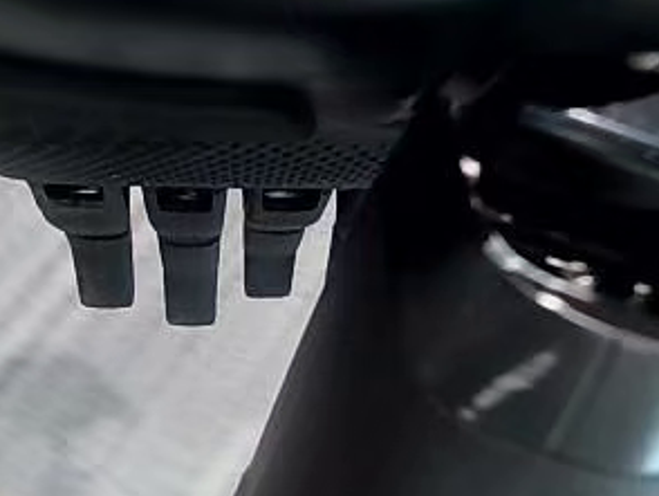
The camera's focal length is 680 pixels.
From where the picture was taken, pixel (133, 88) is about 62 millimetres away.
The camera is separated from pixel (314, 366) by 62 millimetres.
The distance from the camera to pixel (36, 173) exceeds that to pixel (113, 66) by 25 millimetres.
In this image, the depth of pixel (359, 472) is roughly 55 millimetres.
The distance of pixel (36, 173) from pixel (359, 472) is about 57 millimetres.
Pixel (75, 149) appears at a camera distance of 75 millimetres.
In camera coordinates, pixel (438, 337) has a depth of 52 millimetres.
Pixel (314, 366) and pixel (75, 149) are 38 millimetres apart.
